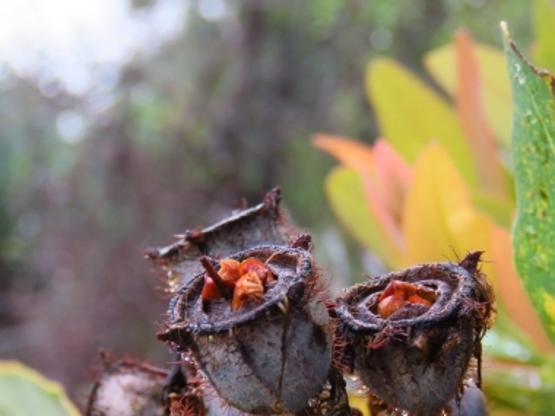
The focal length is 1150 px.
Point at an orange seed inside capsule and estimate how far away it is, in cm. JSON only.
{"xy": [240, 280], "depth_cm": 11.2}
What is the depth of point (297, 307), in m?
0.111
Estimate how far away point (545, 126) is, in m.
0.134
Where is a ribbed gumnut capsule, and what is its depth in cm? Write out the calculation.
Location: (259, 334)
Endpoints: (168, 314), (330, 351)
Apparent size = sqrt((330 - 168)^2 + (351 - 314)^2) = 166 px
Real size: about 1.6 cm
Depth = focal length * real size / apparent size = 1150 * 1.6 / 166 = 11.1 cm
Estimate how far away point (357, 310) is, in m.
0.116
